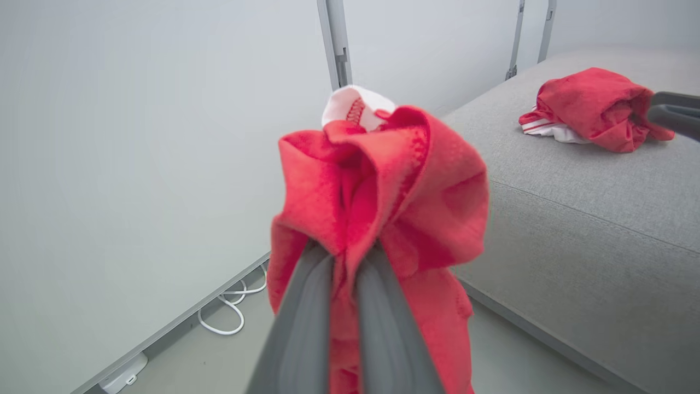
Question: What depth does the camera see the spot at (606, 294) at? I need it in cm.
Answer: 32 centimeters from the camera.

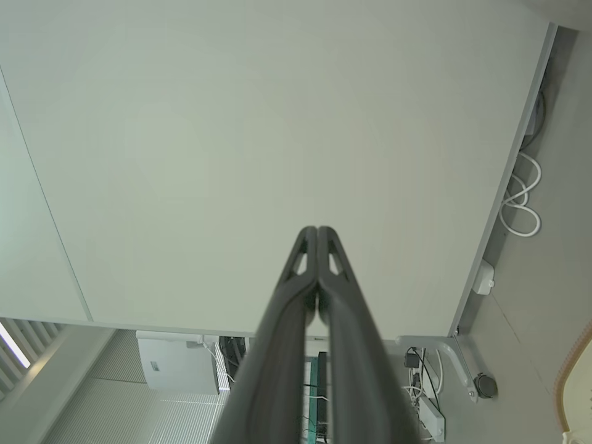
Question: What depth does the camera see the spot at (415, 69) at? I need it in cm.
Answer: 59 centimeters from the camera.

